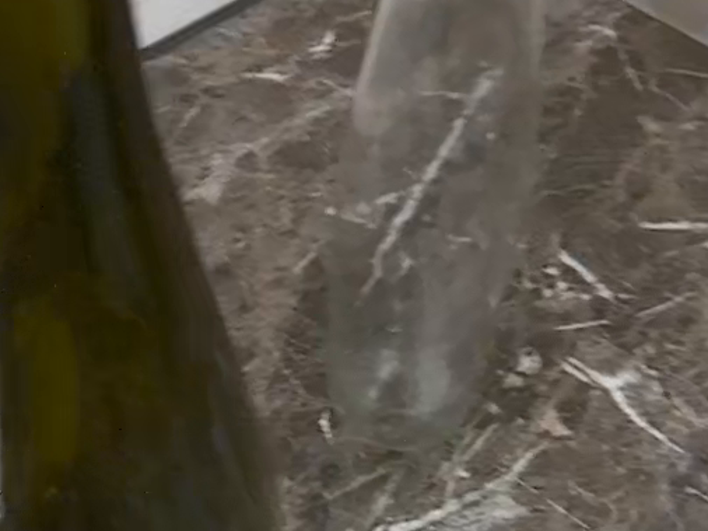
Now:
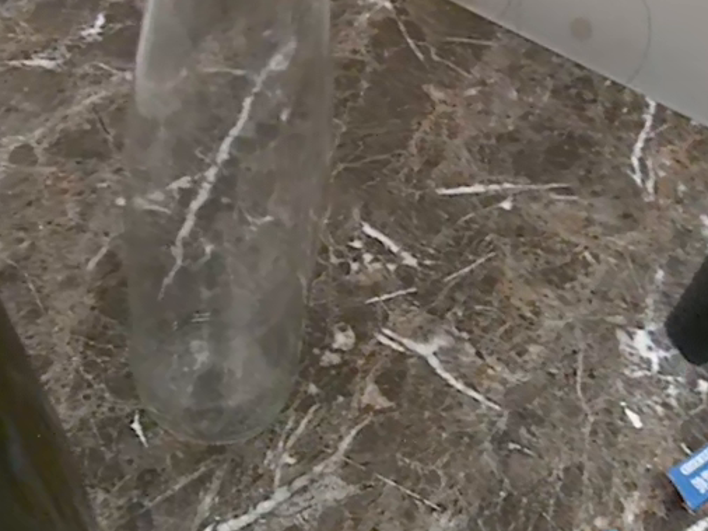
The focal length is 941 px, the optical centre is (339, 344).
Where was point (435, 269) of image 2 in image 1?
[630, 304]
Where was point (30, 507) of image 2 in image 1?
[225, 488]
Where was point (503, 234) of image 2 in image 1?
[706, 274]
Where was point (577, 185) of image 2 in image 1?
out of view
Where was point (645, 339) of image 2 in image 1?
out of view
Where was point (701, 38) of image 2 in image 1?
out of view
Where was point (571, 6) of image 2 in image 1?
out of view
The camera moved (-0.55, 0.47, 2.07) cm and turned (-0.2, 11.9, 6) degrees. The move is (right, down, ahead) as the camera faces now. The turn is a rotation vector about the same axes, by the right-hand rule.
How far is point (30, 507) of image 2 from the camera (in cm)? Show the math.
Match in image 1: (225, 488)
Lens distortion: small, but non-square pixels can throw off triangulation
Depth ≈ 19.2 cm
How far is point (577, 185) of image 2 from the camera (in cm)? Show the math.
Match in image 1: out of view, so can't triangulate
Depth ≈ 56.6 cm
